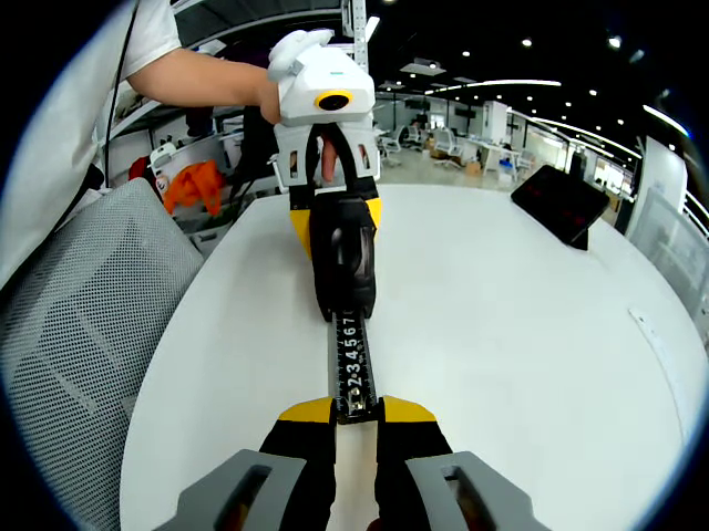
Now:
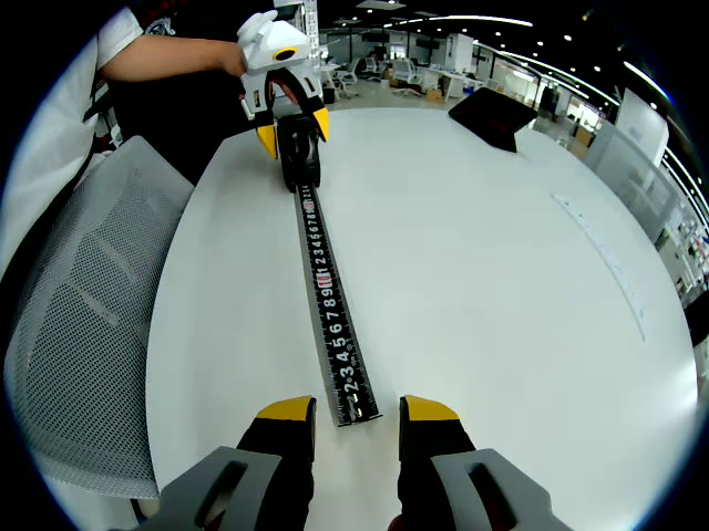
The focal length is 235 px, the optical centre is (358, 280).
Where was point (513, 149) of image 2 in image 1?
[584, 247]
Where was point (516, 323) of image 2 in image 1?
out of view
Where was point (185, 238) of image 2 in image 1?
[174, 344]
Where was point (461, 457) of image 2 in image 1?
on the gripper
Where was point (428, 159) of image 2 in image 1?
[509, 274]
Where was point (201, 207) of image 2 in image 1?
[202, 299]
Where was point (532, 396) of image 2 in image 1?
out of view
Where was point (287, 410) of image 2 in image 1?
on the gripper
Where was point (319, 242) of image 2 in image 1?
moved
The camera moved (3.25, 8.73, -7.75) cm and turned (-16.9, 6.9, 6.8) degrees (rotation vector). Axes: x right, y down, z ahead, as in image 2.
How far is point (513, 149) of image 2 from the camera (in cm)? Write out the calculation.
Match in image 1: (584, 247)
Lens distortion: too large to triangulate
Depth by eye ≈ 36.9 cm
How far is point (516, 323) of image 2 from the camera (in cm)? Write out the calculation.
Match in image 1: out of view, so can't triangulate
Depth by eye ≈ 16.3 cm
